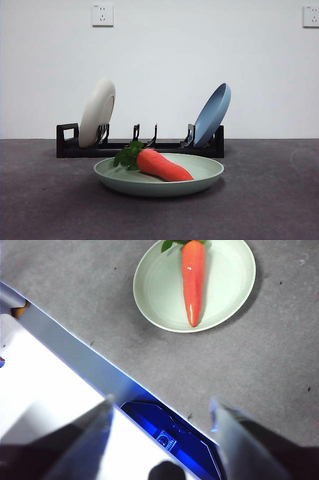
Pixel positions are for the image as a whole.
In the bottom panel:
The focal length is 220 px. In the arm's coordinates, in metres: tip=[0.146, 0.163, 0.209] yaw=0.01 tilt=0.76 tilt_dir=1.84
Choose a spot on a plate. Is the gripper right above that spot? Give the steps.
Plate: at (224, 285)
Spot straight below the gripper: (195, 427)
Error right in the picture: about 0.056 m
Error up in the picture: about 0.220 m
Picture right, in the arm's axes = (cos(yaw), sin(yaw)) = (cos(0.01), sin(0.01)) = (1.000, 0.010)
Picture up, in the arm's axes = (-sin(yaw), cos(yaw)) = (-0.010, 1.000)
Move = error right * picture right + error up * picture up = 0.056 * (1.000, 0.010) + 0.220 * (-0.010, 1.000) = (0.054, 0.221) m
Goal = tip + move = (0.146, 0.163) + (0.054, 0.221) = (0.200, 0.384) m
Distance to move = sqrt(0.054^2 + 0.221^2) = 0.228 m
Lined up (within 0.02 m)? 0.228 >= 0.02, so no
